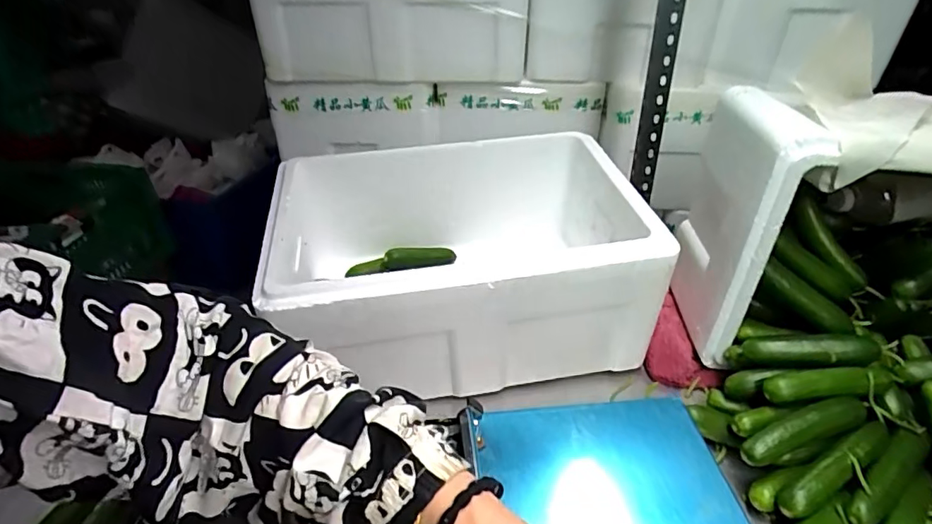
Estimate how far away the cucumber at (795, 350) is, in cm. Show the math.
Opposite edges: (725, 354), (881, 348)
Actual size ≈ 17.0 cm
Apparent size = √((881 - 725)² + (354 - 348)²) = 156 px
Focal length ≈ 520 px
Distance = focal length × actual size / apparent size = 520 × 17.0 / 156 = 56.7 cm
